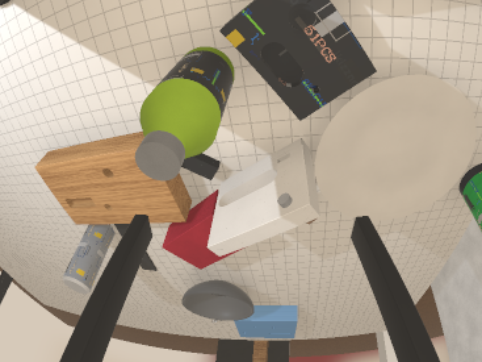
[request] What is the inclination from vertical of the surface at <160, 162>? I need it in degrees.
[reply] 90 deg
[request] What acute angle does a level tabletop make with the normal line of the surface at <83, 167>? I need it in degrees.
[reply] 90 deg
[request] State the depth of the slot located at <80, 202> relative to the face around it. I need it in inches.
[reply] 0.4 in
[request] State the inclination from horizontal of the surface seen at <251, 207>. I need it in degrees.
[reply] 90 deg
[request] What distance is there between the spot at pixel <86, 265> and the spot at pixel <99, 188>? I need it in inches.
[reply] 5.8 in
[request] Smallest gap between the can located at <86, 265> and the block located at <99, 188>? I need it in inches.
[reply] 1.1 in
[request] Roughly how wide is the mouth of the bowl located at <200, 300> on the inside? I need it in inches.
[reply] 5.8 in
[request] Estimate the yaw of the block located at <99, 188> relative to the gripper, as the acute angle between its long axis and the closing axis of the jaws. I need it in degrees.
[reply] 11 deg
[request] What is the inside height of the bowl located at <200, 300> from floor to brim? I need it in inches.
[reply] 1.8 in
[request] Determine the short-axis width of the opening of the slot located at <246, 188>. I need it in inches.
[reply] 1.0 in
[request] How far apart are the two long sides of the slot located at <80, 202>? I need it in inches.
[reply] 0.8 in
